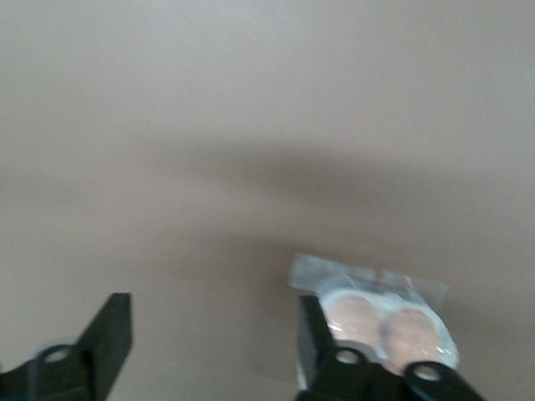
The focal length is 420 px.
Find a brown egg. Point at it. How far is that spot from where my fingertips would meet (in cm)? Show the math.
Where the fingertips would meet: pixel (214, 313), depth ≈ 16.4 cm
Brown egg: pixel (411, 336), depth ≈ 30.7 cm
Ahead = object depth − fingertip depth = 30.7 − 16.4 = 14.3 cm
Right of the fingertips ≈ 13.7 cm
Down from the fingertips ≈ 7.2 cm
Total distance = √(ahead² + right² + down²) = √(14.3² + 13.7² + 7.2²) = 21.1 cm
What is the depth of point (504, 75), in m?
0.317
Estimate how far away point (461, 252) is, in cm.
34.9
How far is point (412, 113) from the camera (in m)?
0.327
